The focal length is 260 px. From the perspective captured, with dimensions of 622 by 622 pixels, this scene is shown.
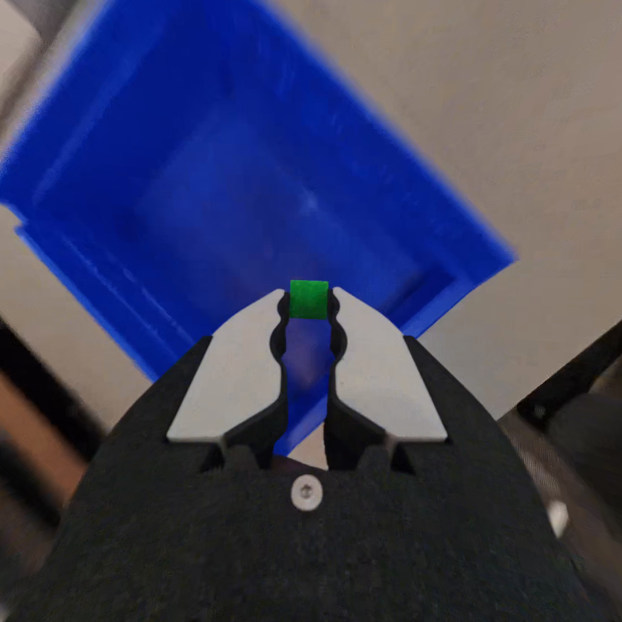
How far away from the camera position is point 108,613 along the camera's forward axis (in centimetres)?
3.6

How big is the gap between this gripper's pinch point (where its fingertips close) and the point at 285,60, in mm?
155

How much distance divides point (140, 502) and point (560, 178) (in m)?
0.34

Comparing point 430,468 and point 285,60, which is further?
point 285,60

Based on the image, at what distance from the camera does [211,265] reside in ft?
0.89

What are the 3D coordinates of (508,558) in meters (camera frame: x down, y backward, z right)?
(0.039, -0.041, 0.031)

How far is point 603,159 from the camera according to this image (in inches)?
8.63

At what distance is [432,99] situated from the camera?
23.1 centimetres

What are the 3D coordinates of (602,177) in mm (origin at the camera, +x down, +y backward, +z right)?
(-113, -220, 246)

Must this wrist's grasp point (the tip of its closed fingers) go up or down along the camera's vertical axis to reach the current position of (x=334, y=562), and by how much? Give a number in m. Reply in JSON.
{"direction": "down", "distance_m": 0.049}

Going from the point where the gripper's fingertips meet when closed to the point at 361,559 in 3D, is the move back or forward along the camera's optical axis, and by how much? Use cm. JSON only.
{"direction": "back", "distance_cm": 10.2}

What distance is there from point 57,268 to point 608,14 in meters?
0.46

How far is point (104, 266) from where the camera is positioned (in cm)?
21.5

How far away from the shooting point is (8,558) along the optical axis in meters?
0.23

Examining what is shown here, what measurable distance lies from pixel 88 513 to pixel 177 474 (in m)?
0.01

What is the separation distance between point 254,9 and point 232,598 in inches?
9.81

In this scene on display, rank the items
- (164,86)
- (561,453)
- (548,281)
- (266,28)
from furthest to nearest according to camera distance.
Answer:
(561,453) > (548,281) > (164,86) > (266,28)

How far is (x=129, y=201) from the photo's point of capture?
0.26 m

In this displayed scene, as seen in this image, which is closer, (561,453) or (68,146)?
(68,146)

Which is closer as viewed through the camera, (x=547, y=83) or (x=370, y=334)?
(x=370, y=334)

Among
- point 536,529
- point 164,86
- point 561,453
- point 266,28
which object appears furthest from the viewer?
point 561,453

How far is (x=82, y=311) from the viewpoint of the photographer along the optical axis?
0.968 feet

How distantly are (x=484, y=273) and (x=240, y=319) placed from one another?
16.0 centimetres

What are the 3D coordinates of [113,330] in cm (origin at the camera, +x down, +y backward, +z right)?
(1.3, -17.9, -13.6)

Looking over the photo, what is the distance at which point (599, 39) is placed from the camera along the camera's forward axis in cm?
21.1

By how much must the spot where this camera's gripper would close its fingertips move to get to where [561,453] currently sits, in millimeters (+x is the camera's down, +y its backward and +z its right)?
(159, -131, 265)
